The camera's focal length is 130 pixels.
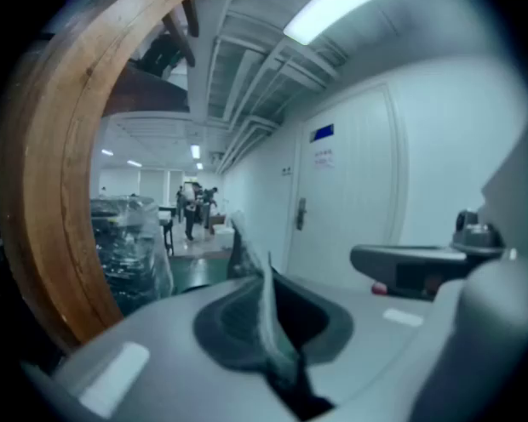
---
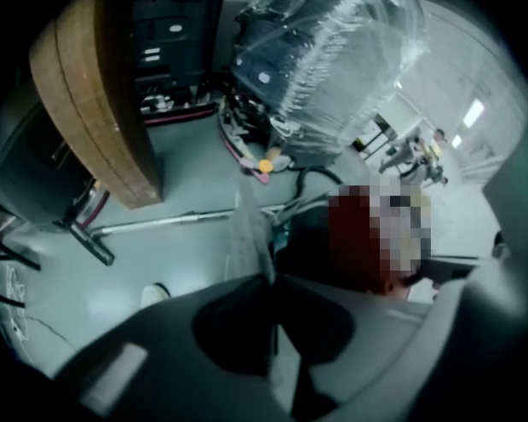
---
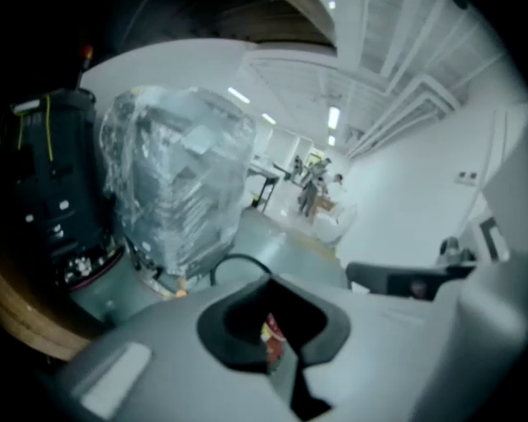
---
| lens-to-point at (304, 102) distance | 2.63 m |
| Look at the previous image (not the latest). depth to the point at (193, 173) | 0.52 m |
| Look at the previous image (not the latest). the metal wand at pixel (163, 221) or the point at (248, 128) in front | the metal wand at pixel (163, 221) |
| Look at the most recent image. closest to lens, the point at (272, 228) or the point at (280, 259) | the point at (280, 259) |
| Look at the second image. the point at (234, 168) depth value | 0.60 m |
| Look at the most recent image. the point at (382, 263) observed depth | 0.88 m |
